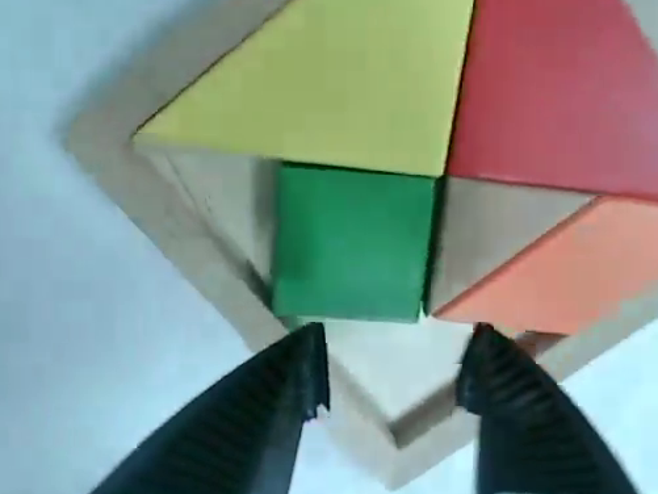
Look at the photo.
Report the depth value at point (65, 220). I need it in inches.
The depth is 5.9 inches.

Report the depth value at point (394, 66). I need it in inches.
The depth is 5.1 inches.

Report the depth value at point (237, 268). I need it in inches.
The depth is 5.9 inches.

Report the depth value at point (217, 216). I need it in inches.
The depth is 5.7 inches.

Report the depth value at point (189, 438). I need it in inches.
The depth is 3.8 inches.

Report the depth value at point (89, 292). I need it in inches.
The depth is 6.1 inches.

